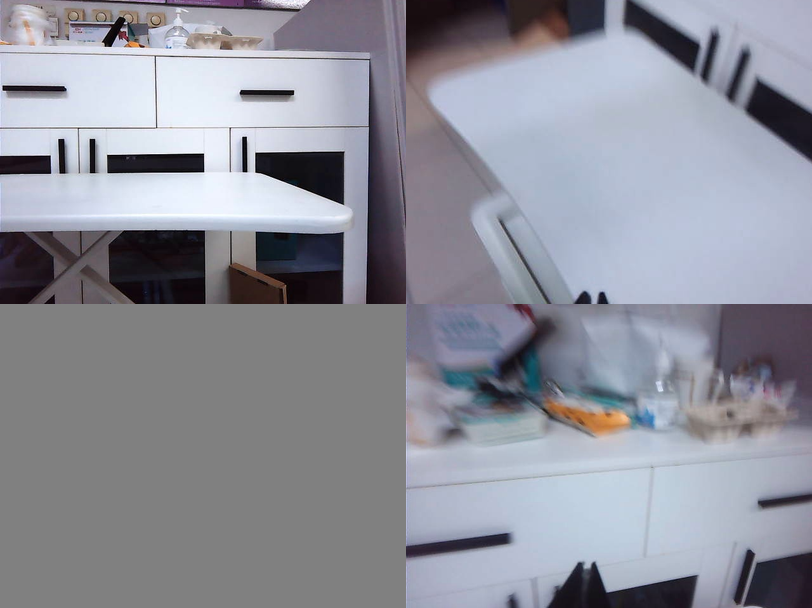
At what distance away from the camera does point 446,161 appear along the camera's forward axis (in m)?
1.626

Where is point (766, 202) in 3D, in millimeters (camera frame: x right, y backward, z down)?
(235, -563, 76)

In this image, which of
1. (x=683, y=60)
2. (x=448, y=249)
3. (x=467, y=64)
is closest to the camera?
(x=683, y=60)

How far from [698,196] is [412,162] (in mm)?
1406

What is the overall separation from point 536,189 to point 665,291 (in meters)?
0.228

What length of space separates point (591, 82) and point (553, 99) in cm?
8.8

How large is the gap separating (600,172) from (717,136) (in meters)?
0.224

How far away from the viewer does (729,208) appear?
1.806 ft

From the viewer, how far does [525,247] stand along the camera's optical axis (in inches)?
36.24

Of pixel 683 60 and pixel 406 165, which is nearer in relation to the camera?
pixel 683 60

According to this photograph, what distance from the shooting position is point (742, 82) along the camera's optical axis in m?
0.739

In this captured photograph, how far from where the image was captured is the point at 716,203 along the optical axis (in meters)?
0.557

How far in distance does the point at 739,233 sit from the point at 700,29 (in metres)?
0.441

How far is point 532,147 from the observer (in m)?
0.612

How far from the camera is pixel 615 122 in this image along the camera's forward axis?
66.7 centimetres

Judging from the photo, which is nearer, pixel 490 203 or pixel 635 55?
pixel 635 55

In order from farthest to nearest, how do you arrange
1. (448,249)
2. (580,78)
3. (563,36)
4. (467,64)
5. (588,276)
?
1. (563,36)
2. (467,64)
3. (448,249)
4. (580,78)
5. (588,276)

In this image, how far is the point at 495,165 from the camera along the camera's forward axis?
1.907ft

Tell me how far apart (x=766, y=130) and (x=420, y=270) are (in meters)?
1.170

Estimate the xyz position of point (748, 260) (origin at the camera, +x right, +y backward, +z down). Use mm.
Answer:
(182, -493, 142)

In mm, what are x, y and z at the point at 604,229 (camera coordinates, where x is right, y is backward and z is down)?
(-7, -515, 104)

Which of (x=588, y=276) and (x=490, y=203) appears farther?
(x=490, y=203)

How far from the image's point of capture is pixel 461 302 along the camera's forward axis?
4.011ft
